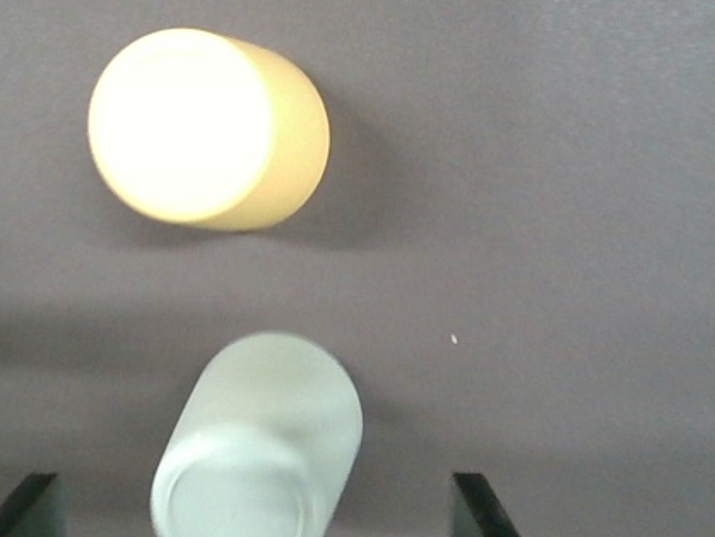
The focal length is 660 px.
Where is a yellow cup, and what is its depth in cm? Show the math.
Position in the image: (207, 125)
Edges: (186, 224), (230, 38)
Apparent size = sqrt((230 - 186)**2 + (224 - 38)**2) = 191 px
Physical size ~ 5.6 cm
Distance = focal length * physical size / apparent size = 660 * 5.6 / 191 = 19.4 cm
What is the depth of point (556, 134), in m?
0.260
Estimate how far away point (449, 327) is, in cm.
27.5
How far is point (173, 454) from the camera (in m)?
0.210
